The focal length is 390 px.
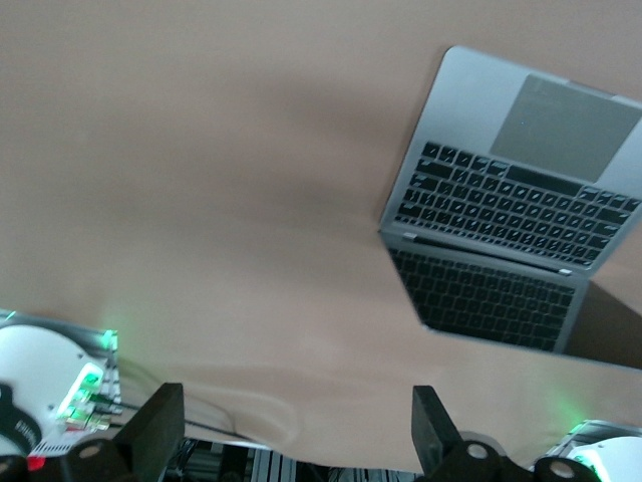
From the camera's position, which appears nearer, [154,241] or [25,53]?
[25,53]

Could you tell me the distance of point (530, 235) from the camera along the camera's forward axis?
0.479 metres

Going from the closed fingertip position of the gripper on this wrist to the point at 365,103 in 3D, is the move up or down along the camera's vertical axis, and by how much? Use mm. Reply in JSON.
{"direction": "up", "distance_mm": 208}

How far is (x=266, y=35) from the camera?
1.191ft

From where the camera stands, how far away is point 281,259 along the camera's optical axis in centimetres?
50.6

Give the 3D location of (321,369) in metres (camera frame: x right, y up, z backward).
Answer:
(-0.004, -0.198, -0.622)

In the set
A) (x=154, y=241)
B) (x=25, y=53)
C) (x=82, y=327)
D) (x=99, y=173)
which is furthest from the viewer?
(x=82, y=327)

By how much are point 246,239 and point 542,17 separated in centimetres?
38.5

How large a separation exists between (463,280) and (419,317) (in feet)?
0.658

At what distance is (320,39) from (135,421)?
1.162ft

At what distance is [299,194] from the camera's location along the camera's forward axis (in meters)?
0.455

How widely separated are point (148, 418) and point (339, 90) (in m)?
0.349

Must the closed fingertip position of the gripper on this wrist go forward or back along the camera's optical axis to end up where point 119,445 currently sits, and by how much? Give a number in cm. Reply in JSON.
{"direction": "back", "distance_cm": 5.2}

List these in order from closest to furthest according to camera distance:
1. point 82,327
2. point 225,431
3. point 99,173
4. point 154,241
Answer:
point 99,173
point 154,241
point 82,327
point 225,431

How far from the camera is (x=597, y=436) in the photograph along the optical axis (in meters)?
0.735

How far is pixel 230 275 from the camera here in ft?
1.702

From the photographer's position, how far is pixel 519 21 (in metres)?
0.358

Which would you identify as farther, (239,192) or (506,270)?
(506,270)

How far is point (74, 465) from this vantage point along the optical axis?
0.320ft

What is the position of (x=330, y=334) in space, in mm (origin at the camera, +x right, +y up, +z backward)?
(10, -133, -581)

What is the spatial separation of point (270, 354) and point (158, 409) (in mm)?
489

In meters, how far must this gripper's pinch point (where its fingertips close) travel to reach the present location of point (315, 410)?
0.567

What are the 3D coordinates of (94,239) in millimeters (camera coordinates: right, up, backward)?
(-289, 8, -487)

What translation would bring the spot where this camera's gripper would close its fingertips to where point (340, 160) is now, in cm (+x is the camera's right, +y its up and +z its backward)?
(2.9, 15.7, -26.7)

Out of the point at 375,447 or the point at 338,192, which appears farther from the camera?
the point at 375,447

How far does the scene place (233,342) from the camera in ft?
1.932

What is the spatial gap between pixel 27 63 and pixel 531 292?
0.595 metres
